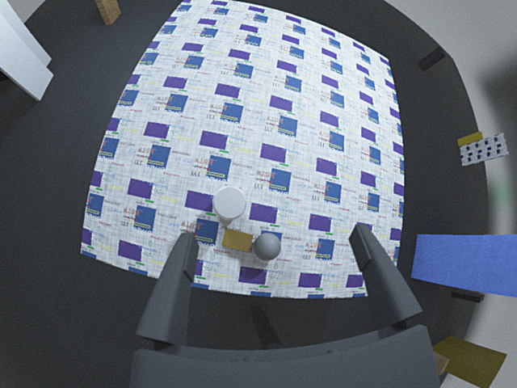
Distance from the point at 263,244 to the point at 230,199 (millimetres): 136 mm
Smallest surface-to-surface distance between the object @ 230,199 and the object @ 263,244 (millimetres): 69 mm
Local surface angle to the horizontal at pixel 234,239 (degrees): 0 degrees
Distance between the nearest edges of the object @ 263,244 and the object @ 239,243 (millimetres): 6 mm
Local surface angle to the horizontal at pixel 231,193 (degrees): 0 degrees
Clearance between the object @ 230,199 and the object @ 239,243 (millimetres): 20 mm
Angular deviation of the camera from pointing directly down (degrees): 13 degrees
